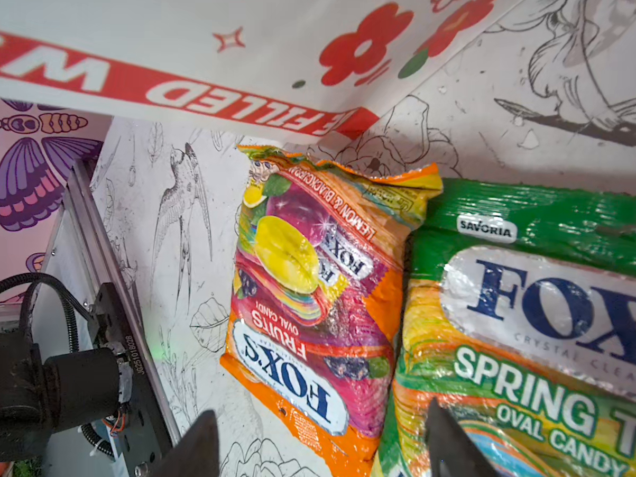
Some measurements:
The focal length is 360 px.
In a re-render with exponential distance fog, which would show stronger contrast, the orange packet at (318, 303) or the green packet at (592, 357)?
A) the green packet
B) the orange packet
A
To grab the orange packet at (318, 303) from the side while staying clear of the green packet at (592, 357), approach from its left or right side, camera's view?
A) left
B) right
A
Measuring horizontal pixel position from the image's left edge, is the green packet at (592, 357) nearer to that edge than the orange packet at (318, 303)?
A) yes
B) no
B
